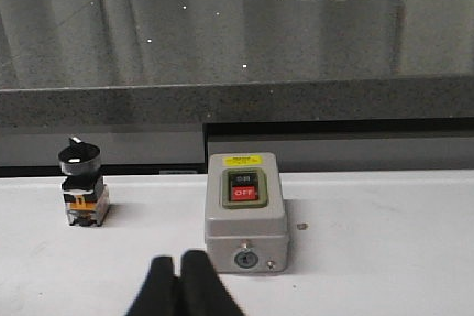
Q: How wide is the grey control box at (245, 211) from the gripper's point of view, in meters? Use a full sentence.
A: In reality, the grey control box at (245, 211) is 0.055 meters wide.
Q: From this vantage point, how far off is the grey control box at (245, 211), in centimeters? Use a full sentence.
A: The grey control box at (245, 211) has a depth from the camera of 38.2 centimeters.
